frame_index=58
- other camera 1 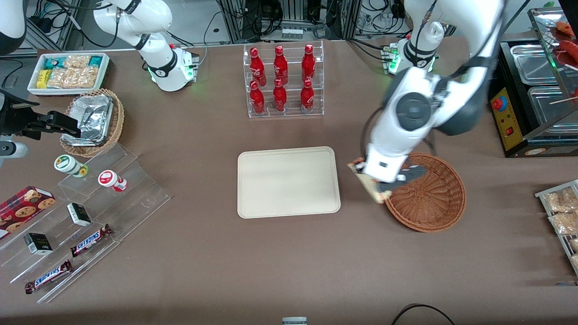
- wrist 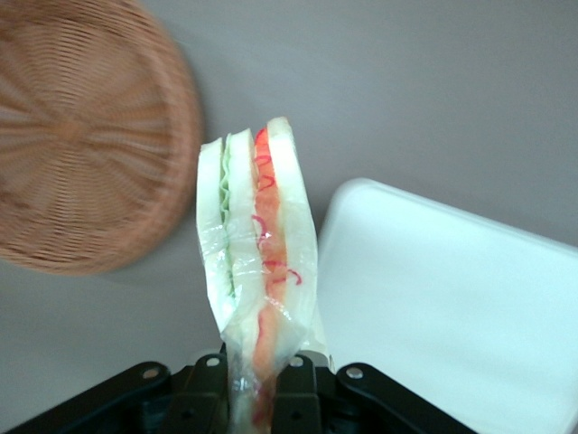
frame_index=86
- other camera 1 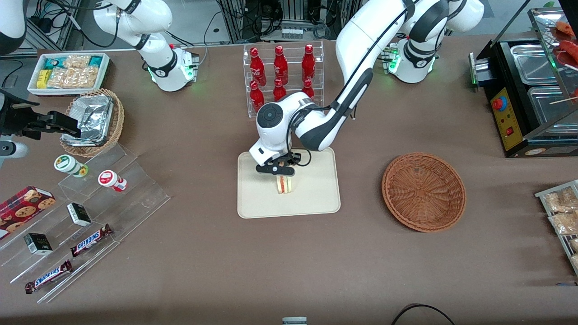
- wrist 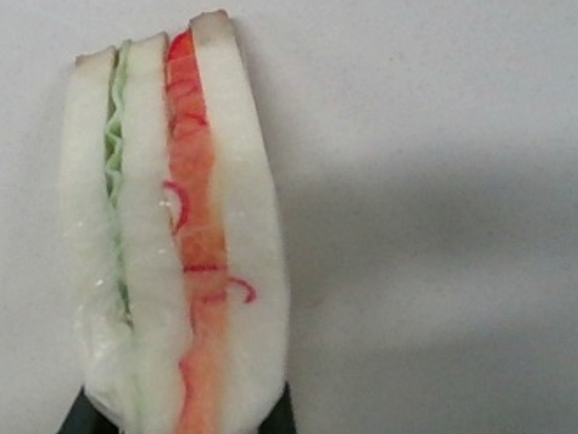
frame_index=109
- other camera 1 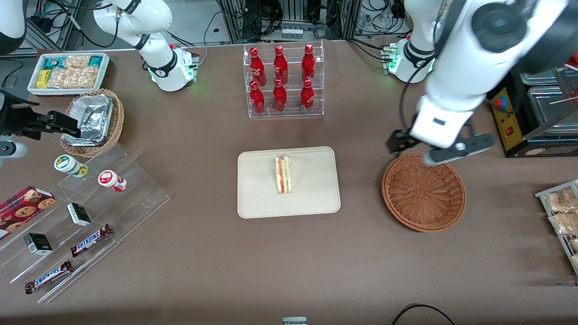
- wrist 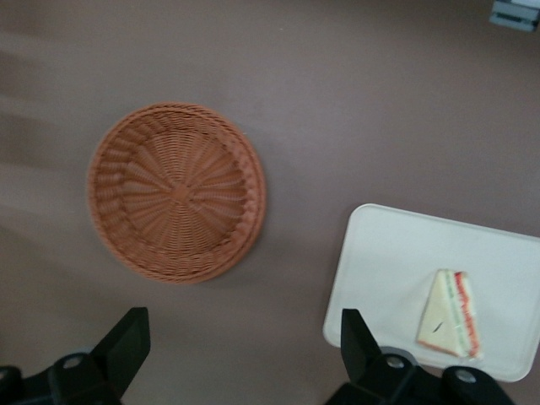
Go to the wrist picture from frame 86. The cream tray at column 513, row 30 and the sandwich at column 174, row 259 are 12 centimeters apart.
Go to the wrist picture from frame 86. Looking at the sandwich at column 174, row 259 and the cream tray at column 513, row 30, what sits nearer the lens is the sandwich.
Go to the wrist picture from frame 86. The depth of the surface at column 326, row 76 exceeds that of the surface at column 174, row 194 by 6 centimeters.
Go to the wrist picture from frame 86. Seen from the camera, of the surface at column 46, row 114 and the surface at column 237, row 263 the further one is the surface at column 46, row 114.
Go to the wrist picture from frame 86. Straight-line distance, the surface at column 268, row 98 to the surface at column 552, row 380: 12 centimeters.
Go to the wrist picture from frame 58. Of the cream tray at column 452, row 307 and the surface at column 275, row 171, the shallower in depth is the surface at column 275, row 171.
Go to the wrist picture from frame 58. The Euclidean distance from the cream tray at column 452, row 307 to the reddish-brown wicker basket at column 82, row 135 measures 46 centimeters.
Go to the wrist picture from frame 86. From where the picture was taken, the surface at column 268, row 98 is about 20 centimeters away.
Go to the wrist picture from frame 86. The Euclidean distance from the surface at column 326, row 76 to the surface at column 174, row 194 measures 8 centimeters.
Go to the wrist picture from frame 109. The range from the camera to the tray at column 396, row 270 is 58 centimeters.
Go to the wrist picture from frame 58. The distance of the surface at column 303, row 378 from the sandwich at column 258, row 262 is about 4 centimeters.
